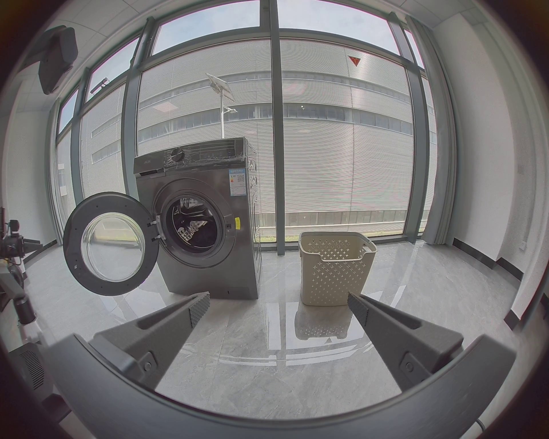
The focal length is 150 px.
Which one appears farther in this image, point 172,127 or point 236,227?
point 172,127

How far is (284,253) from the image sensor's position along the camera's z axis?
1.280 metres

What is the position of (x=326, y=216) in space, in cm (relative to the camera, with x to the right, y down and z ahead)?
(47.6, -2.7, 132.7)

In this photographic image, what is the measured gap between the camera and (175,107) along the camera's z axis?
3.276ft

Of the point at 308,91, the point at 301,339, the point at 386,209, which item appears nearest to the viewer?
the point at 301,339

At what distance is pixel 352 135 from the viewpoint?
3.538ft

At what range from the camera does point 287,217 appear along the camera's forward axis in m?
1.302

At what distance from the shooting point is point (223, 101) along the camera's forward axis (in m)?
1.021

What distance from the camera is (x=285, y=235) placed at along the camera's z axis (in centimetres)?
134.5

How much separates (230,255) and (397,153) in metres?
1.703

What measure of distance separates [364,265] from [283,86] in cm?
135.0

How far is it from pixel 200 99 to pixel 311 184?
4.074ft

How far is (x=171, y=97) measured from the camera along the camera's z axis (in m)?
0.963

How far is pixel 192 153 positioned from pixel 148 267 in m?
0.577

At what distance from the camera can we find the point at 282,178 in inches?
42.62

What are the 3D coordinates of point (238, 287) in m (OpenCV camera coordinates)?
(-0.196, 0.371, 0.748)

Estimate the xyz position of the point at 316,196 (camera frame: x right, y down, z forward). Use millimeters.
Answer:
(353, -197, 1245)

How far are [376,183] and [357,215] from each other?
1.195 feet

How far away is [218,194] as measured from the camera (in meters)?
0.598

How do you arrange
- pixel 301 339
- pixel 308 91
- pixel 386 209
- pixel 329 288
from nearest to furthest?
1. pixel 301 339
2. pixel 329 288
3. pixel 308 91
4. pixel 386 209

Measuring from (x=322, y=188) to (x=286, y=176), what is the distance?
1.080 ft

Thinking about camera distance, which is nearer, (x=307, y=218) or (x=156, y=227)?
(x=156, y=227)

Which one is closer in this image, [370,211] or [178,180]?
[178,180]
